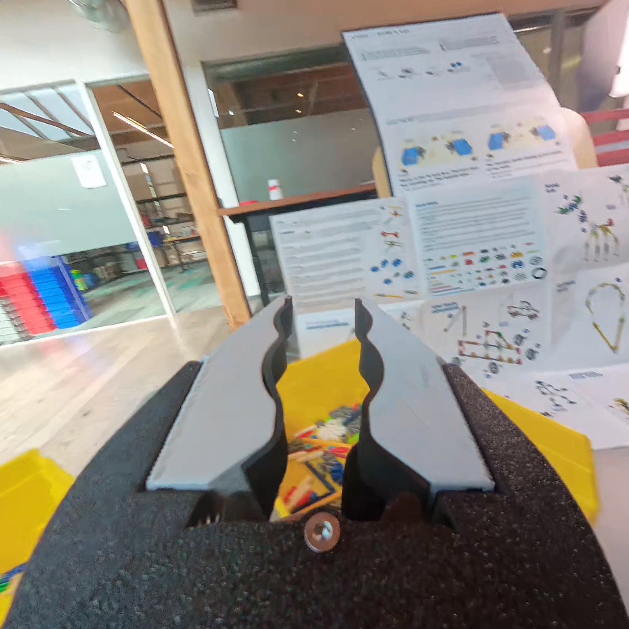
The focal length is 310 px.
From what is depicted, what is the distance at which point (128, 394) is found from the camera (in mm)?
2153

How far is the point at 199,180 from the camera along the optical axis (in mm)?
2352

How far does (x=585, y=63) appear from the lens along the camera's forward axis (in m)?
0.484

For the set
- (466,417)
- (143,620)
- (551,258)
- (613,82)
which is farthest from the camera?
(613,82)

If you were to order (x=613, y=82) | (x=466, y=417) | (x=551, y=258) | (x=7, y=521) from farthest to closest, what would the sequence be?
(x=613, y=82) → (x=551, y=258) → (x=7, y=521) → (x=466, y=417)

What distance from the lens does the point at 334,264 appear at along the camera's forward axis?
1.434 ft

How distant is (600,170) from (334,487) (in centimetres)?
56.7

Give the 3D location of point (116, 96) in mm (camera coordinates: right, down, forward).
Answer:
(-2277, -2503, 3909)

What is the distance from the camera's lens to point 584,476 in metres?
0.219

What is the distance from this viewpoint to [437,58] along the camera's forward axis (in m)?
0.516

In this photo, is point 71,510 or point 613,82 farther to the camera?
point 613,82

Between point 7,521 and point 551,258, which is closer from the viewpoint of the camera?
point 7,521

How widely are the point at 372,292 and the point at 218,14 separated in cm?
391.4

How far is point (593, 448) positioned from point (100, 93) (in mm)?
5101

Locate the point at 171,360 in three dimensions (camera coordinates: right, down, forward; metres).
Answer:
(-1.149, 0.387, 2.585)

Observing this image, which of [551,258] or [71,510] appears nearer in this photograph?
[71,510]

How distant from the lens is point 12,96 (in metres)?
3.274

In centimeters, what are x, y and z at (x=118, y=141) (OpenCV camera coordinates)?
(-273.3, -239.9, 469.6)

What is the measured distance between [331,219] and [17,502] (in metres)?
0.465

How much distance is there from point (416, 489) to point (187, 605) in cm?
4.4

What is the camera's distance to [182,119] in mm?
2230

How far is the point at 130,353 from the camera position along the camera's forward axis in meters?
2.944

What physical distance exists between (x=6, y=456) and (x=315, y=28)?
4.129 metres
